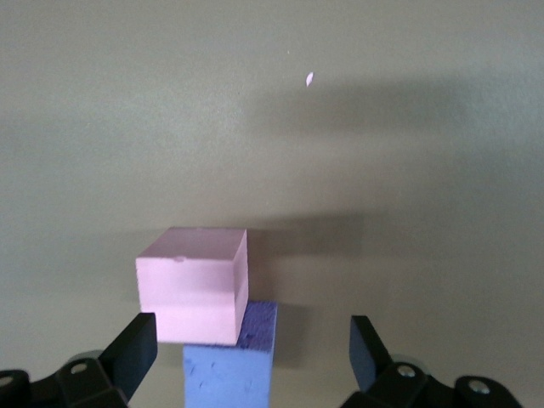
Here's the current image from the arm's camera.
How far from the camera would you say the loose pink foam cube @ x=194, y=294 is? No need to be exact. 0.21 m
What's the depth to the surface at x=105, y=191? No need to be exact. 0.25 m
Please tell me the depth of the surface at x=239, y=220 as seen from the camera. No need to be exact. 0.25 m
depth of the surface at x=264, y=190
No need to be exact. 0.25 m
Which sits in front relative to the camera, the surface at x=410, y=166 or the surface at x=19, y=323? the surface at x=410, y=166
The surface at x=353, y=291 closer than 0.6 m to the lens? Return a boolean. true
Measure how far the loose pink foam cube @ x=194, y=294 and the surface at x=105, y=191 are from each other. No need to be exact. 0.12 m
